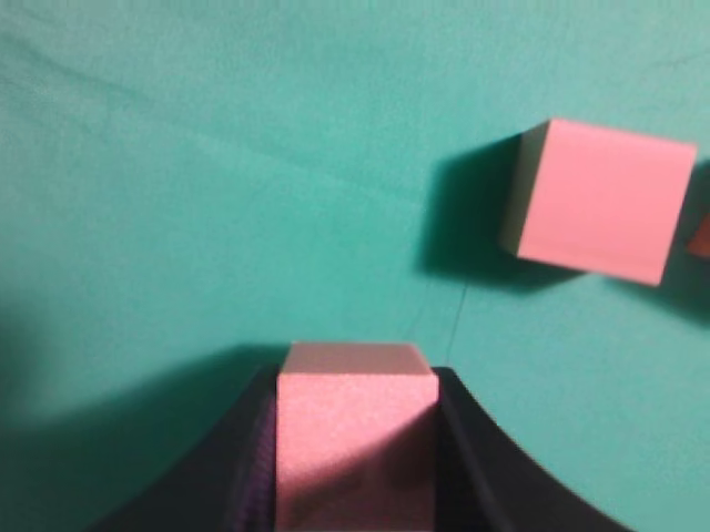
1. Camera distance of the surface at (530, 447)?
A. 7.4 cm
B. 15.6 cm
B
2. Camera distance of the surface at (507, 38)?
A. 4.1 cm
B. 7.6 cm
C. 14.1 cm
C
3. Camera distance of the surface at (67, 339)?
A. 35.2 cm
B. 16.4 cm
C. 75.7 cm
B
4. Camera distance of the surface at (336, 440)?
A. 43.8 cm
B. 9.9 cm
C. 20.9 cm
B
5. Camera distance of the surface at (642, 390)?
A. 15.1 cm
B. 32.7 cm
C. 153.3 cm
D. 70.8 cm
A
